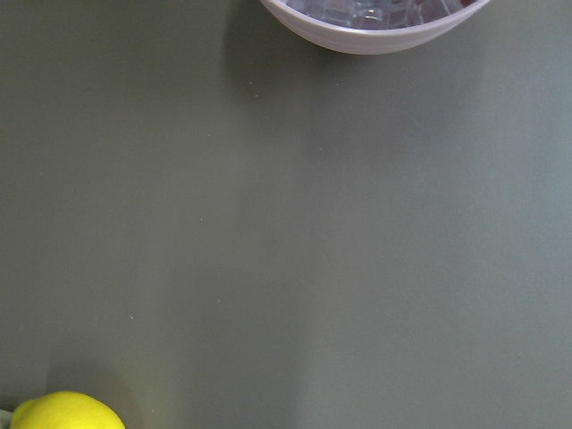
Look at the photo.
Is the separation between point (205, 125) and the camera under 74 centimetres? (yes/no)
yes
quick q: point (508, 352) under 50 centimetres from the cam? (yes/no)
yes
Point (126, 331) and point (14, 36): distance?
approx. 27.0 centimetres
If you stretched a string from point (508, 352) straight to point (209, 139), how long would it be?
approx. 28.2 centimetres
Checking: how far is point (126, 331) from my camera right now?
approx. 33.2 centimetres
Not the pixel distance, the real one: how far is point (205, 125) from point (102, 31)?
approx. 12.1 centimetres
